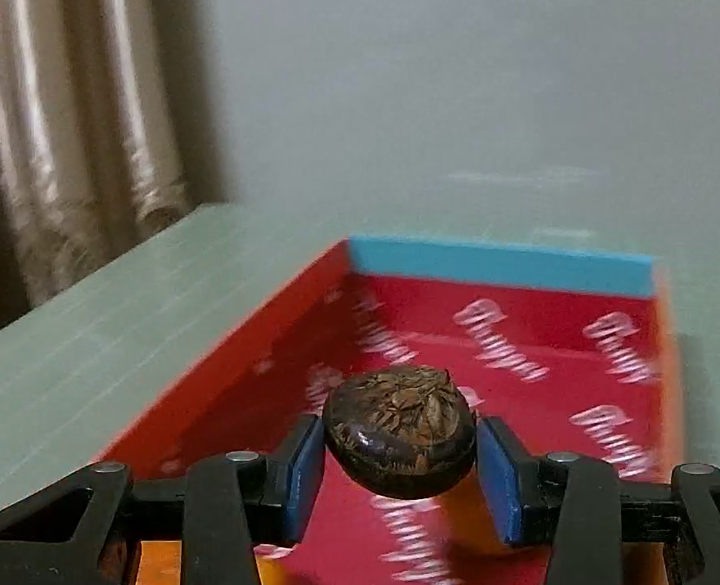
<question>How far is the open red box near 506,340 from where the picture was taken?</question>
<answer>32.1 centimetres.</answer>
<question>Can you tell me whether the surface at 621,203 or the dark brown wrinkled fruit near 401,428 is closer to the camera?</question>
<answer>The dark brown wrinkled fruit near 401,428.</answer>
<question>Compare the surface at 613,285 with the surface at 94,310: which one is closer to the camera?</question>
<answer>The surface at 613,285.</answer>
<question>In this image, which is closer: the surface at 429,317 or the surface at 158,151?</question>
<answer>The surface at 429,317.</answer>
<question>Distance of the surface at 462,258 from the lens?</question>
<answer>31.4 centimetres.</answer>
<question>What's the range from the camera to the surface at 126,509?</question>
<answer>8.8 centimetres.</answer>
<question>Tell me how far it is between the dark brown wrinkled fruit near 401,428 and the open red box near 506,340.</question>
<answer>20.1 centimetres.</answer>
